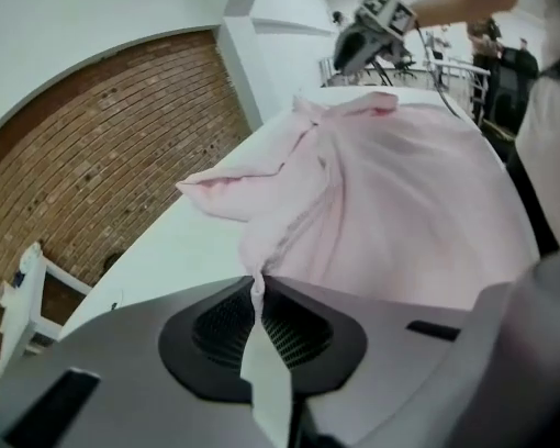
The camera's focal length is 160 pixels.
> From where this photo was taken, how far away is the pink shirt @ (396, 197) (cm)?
Maybe 17.9 cm.
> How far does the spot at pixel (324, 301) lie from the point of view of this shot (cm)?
Depth: 8.2 cm.
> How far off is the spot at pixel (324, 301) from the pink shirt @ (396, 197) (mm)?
Roughly 166 mm in a straight line.
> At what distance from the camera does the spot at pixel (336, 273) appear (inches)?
Approximately 6.5 in.
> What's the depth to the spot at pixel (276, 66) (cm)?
It's about 170.5 cm away.
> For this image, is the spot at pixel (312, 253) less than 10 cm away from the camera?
no
